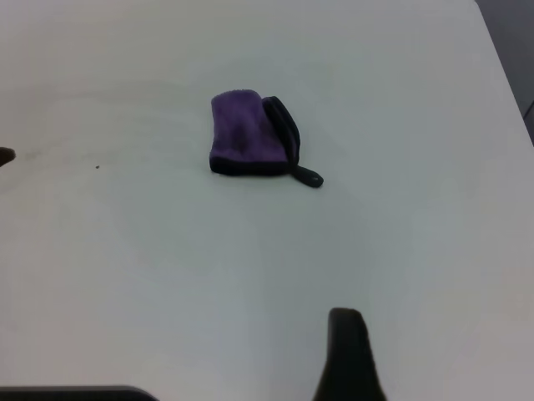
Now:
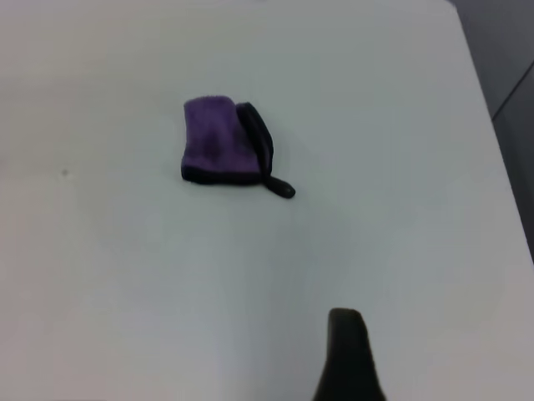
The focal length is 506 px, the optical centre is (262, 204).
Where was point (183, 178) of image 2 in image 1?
[212, 170]
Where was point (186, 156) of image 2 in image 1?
[214, 149]
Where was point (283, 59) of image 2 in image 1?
[308, 60]
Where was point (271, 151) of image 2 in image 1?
[298, 142]
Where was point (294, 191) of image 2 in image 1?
[321, 180]
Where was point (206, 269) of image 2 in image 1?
[234, 255]
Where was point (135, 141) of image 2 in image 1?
[164, 137]
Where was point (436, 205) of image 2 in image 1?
[468, 193]
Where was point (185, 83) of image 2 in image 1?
[213, 83]
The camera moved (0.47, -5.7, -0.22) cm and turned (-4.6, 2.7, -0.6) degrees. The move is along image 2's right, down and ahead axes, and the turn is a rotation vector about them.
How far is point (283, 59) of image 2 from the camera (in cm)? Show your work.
Same point in image 1: (308, 60)
Lens distortion: small
Corrected for the turn = (308, 60) rotated by (4.6, -2.7, 0.6) degrees = (287, 16)
Disparity in y = 16 - 59 = -43 px
Pixels from centre = 16 - 204 = -188 px
Depth = (focal length * move down - pixels from centre * move ahead) / disparity = (506 * (-5.7) - (-188) * (-0.22)) / (-43) = (-2884.2 - 41.36) / (-43) = -2925.56 / (-43) = 68.0 cm
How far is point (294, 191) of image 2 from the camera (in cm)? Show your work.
Same point in image 1: (321, 180)
Lens distortion: small
Corrected for the turn = (321, 180) rotated by (4.6, -2.7, 0.6) degrees = (298, 140)
Disparity in y = 140 - 191 = -51 px
Pixels from centre = 140 - 204 = -64 px
Depth = (focal length * move down - pixels from centre * move ahead) / disparity = (506 * (-5.7) - (-64) * (-0.22)) / (-51) = (-2884.2 - 14.08) / (-51) = -2898.28 / (-51) = 56.8 cm
